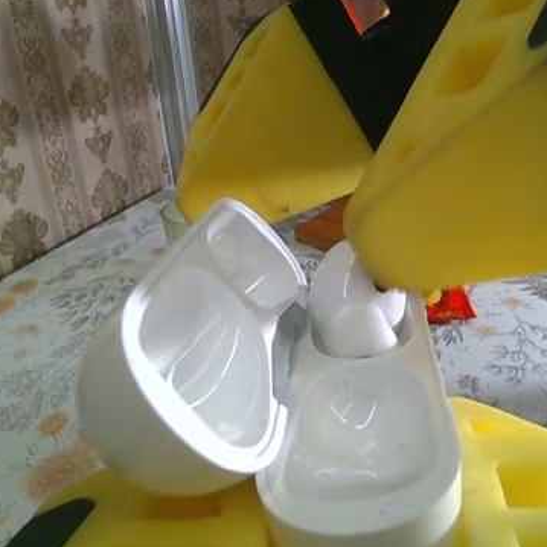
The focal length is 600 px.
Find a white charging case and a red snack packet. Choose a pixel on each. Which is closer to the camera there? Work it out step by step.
White charging case: pixel (207, 387), depth ≈ 6.3 cm
Red snack packet: pixel (454, 307), depth ≈ 54.9 cm
Compare the depths: 6.3 < 54.9
Answer: white charging case
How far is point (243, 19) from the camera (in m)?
0.809
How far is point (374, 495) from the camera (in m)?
0.056
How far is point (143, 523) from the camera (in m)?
0.060
